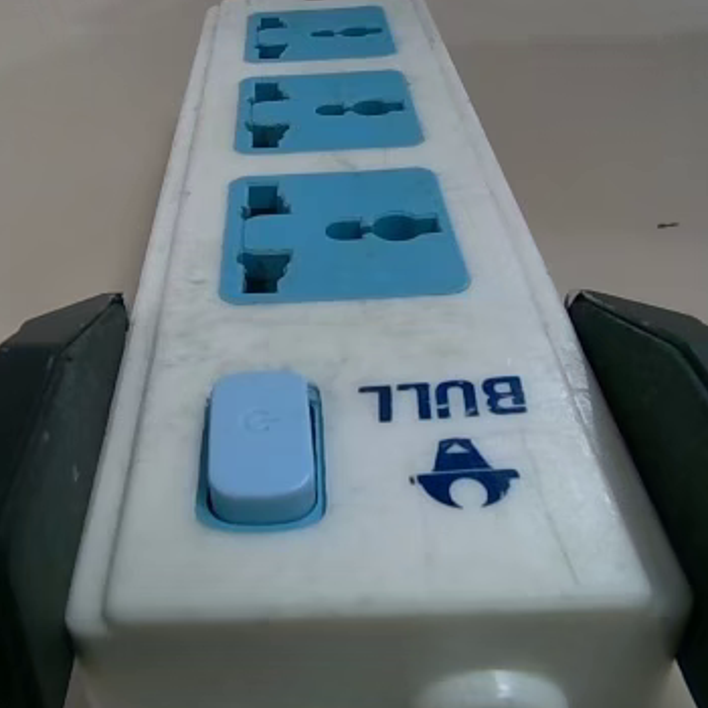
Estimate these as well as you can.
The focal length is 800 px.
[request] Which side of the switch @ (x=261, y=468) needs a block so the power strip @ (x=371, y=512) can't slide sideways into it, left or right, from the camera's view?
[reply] right
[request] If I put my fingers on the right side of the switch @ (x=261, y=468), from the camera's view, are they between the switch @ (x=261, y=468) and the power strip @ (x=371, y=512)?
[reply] yes
